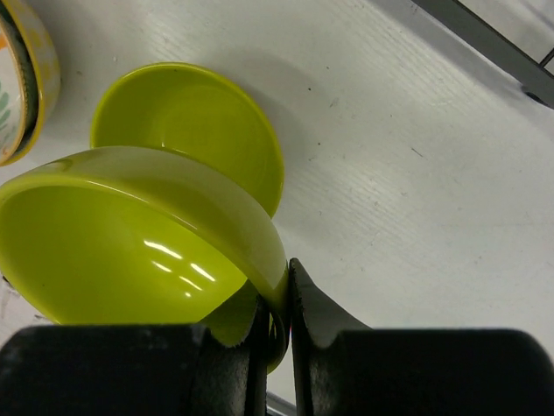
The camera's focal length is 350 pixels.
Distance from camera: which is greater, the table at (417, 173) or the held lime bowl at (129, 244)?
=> table
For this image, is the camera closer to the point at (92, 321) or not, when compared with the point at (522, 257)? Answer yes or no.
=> yes
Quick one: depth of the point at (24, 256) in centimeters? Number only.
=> 13.4
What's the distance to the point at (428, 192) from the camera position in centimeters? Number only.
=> 23.0
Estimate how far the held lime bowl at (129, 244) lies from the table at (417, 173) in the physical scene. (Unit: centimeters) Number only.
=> 18.0
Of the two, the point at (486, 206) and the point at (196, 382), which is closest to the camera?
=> point at (196, 382)
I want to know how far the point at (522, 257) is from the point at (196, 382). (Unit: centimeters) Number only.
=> 27.9
